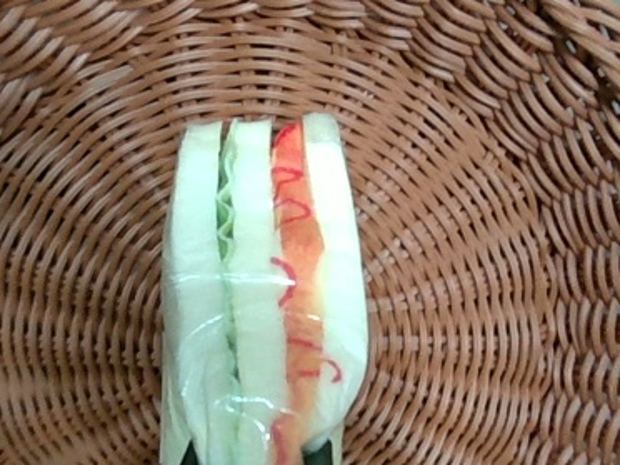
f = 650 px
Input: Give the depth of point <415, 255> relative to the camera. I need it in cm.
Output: 22.8
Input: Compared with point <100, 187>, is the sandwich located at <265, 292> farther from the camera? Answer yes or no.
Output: No
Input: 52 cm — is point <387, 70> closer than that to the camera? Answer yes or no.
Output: Yes
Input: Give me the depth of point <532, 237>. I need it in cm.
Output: 23.2
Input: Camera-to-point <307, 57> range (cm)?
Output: 22.5
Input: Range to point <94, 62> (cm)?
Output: 22.1
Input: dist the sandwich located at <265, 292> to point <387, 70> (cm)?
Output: 10.6
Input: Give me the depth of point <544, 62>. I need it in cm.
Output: 19.9
